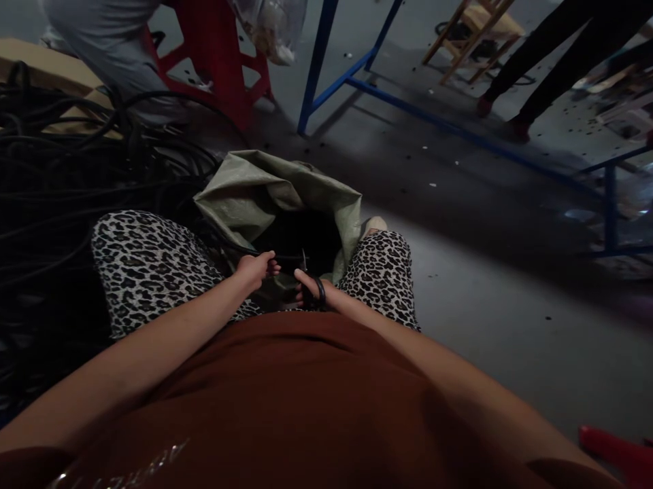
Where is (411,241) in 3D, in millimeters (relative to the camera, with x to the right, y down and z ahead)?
(384, -21, 1009)

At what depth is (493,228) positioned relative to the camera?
1.151 m

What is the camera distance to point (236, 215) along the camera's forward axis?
0.534 meters

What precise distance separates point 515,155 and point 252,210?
1676 mm

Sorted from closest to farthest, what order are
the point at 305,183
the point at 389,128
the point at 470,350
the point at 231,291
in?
the point at 231,291 → the point at 305,183 → the point at 470,350 → the point at 389,128

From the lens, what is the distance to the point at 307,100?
0.841 metres

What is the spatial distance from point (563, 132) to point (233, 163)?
2.255 metres

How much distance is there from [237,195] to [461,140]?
4.673 ft

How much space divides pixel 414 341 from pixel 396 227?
79.5cm

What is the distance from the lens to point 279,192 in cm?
53.0

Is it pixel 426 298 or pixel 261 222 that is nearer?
pixel 261 222

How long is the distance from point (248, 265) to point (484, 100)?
6.340ft

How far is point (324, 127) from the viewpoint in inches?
42.65

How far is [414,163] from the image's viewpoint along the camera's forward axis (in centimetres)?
114.8

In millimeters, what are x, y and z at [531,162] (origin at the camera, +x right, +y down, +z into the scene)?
(1240, -667, 1385)

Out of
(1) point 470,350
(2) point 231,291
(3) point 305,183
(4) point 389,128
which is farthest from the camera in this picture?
(4) point 389,128

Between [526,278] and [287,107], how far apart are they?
163.7 centimetres

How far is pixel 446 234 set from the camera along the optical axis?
106.4cm

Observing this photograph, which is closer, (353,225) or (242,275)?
(242,275)

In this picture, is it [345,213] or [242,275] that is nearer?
[242,275]

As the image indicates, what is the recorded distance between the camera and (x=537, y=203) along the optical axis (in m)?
1.286

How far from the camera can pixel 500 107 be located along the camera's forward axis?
1.381 meters

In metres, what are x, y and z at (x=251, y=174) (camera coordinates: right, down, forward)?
(-0.157, -0.195, 0.434)
